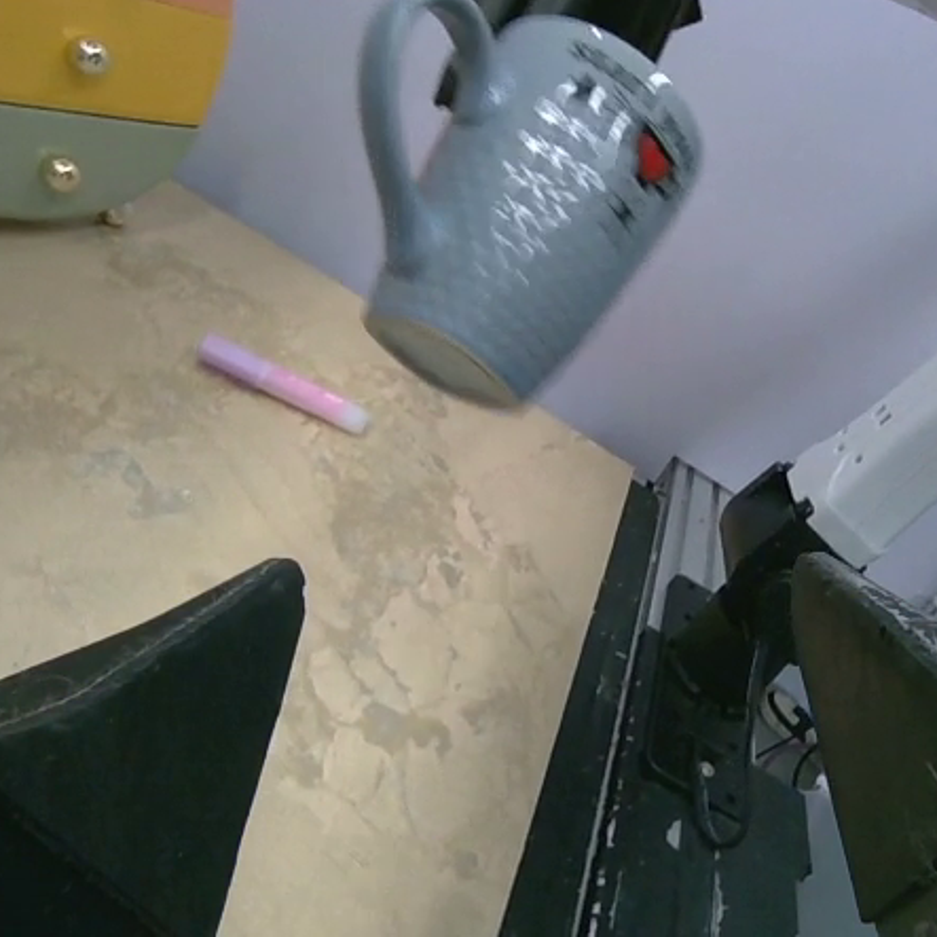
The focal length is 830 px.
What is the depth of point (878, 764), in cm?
10.6
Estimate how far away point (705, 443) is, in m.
0.79
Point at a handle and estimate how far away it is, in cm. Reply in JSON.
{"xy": [407, 218], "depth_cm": 19.4}
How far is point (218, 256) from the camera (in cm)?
66.8
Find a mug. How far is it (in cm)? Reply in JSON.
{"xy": [563, 163], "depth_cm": 20.1}
